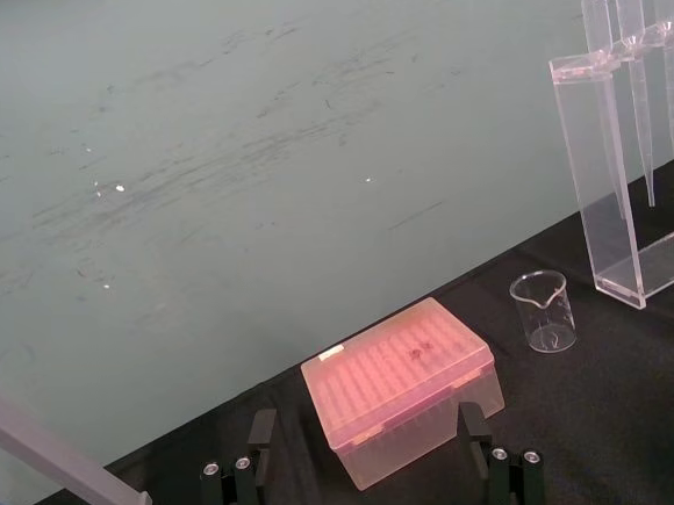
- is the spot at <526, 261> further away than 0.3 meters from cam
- yes
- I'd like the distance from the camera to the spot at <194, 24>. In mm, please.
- Looks like 546 millimeters.
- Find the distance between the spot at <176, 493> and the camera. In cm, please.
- It's roughly 38.9 centimeters from the lens.
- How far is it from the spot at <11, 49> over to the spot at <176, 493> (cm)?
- Around 49.3 centimeters, point to point.
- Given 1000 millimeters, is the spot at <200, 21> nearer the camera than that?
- yes
